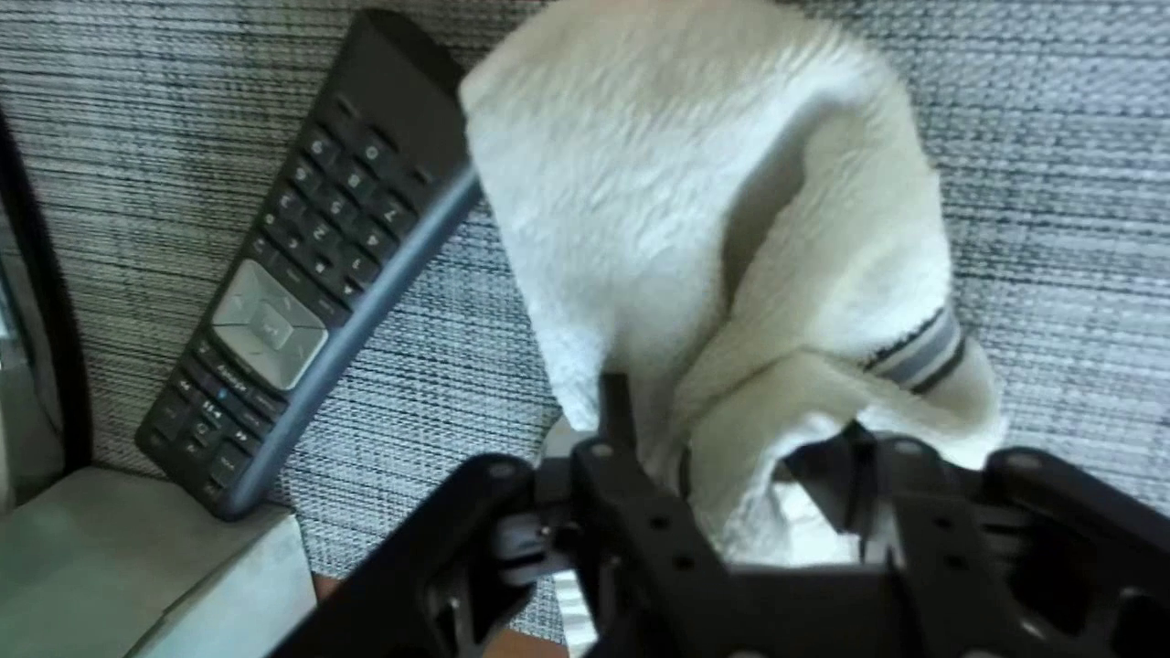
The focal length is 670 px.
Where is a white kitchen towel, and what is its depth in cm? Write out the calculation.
Location: (668, 218)
Edges: (535, 339), (940, 198)
Apparent span = √((940 − 535)² + (339 − 198)²) = 429 px
Physical span ≈ 9.4 cm
Depth = focal length × physical span ÷ apparent span = 670 × 9.4 ÷ 429 = 14.7 cm
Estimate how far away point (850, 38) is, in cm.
13.5
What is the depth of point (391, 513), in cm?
26.6
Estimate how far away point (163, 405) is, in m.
0.245
